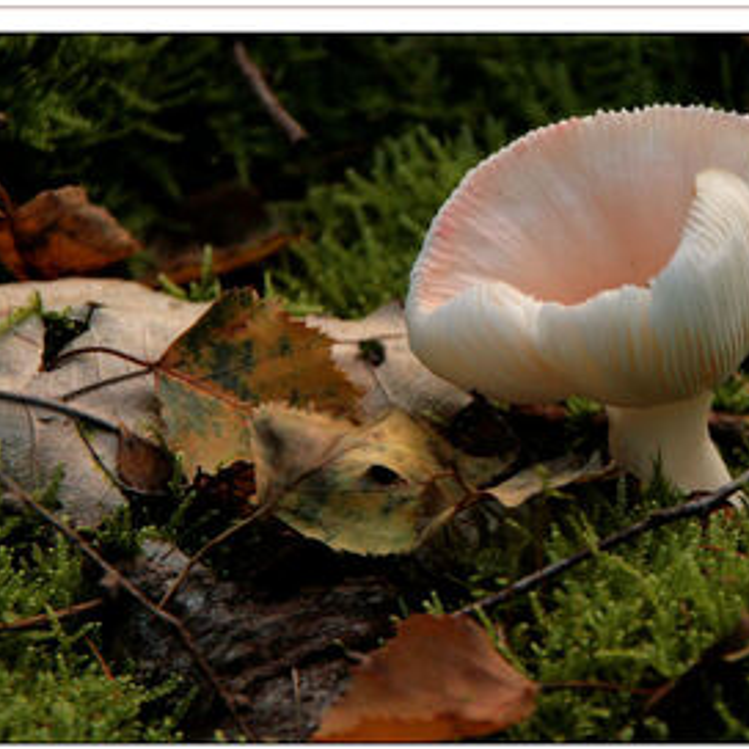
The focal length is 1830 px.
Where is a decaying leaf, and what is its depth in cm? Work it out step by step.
Pixel: (67, 384)
Opposite edges: (72, 519), (83, 279)
Apparent size = sqrt((83 - 72)**2 + (519 - 279)**2) = 240 px
Real size ~ 3.6 cm
Distance from the camera = focal length * real size / apparent size = 1830 * 3.6 / 240 = 27.4 cm
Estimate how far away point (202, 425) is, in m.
0.266
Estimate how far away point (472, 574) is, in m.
0.249
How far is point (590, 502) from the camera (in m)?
0.262
